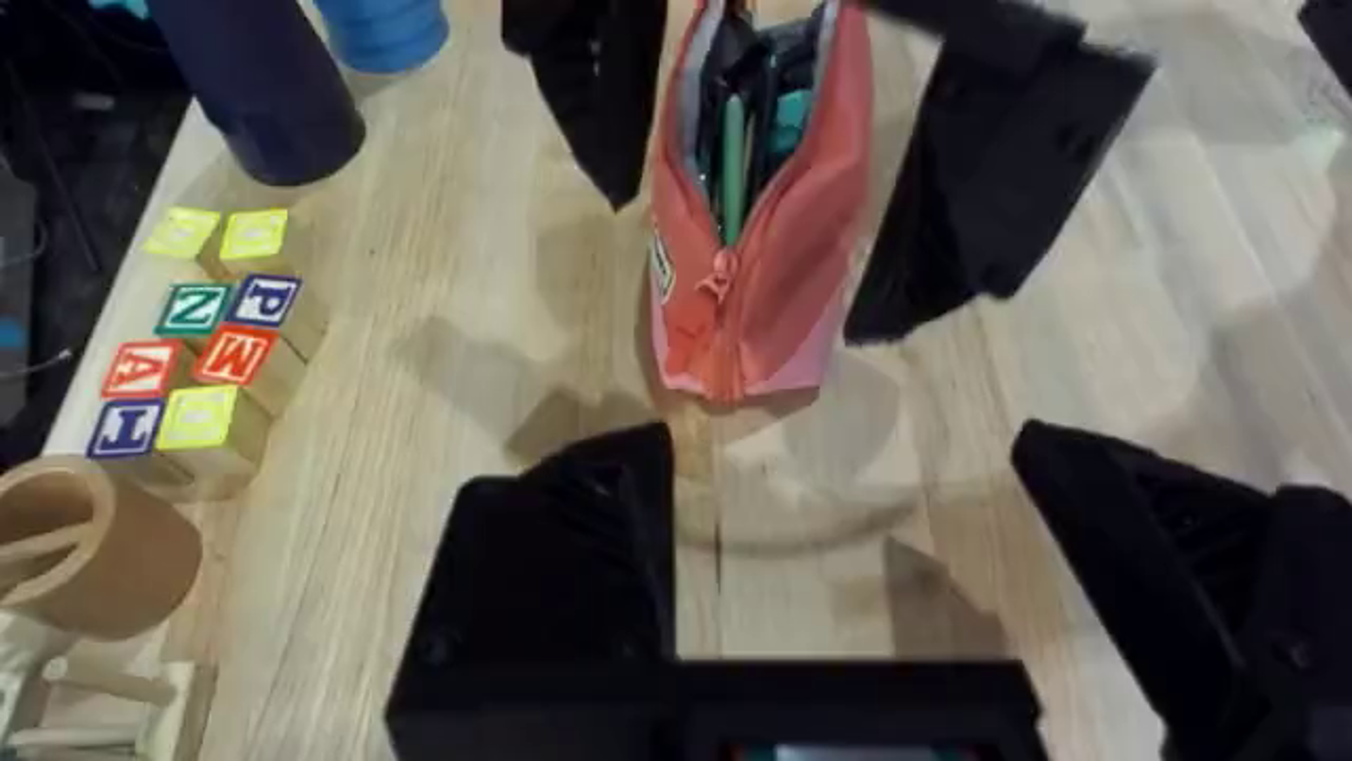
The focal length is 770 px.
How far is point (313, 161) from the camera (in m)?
0.438
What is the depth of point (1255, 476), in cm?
33.1
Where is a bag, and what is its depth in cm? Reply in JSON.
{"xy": [744, 294], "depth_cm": 29.8}
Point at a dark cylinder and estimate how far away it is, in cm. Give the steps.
Pixel: (260, 72)
Edges: (203, 109), (320, 41)
Apparent size = √((320 - 203)² + (109 - 41)²) = 135 px
Physical size ≈ 7.0 cm
Distance = focal length × physical size / apparent size = 770 × 7.0 / 135 = 39.9 cm
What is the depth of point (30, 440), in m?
1.299
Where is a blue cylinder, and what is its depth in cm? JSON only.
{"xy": [387, 32], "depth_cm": 47.0}
